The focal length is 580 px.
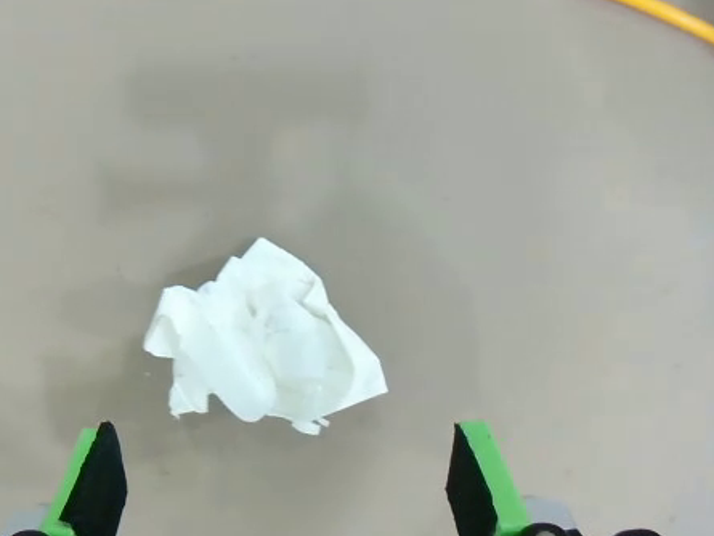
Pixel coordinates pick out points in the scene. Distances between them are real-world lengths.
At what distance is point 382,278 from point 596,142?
10.1cm

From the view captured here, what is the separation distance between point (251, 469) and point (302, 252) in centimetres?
8.2

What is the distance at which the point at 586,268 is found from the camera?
219 mm

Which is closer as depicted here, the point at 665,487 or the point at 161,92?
the point at 161,92

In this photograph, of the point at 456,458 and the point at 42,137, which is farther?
the point at 42,137

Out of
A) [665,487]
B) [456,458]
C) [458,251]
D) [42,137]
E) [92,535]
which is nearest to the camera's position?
[92,535]

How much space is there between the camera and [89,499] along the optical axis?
10.3 cm

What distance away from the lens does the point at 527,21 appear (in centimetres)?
20.0

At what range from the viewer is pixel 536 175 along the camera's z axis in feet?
0.686

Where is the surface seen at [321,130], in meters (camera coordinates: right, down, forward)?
(-0.011, -0.046, 0.190)

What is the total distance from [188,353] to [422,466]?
0.346 ft

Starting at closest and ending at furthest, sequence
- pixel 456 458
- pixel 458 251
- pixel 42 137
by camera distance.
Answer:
pixel 456 458 < pixel 42 137 < pixel 458 251

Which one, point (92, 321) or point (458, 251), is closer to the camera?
point (92, 321)

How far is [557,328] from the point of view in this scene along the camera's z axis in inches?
8.67

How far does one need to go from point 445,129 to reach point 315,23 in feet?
0.189

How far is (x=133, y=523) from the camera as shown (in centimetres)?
19.6

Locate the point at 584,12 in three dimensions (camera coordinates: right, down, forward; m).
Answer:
(0.093, -0.101, 0.205)

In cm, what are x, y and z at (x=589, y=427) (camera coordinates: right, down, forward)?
(10.1, 6.8, 23.2)

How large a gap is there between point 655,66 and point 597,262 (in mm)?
88

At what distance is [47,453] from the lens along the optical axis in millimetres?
185

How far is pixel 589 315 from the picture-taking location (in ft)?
0.731

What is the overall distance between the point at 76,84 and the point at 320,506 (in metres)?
0.176

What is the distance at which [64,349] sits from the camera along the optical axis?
0.182 m
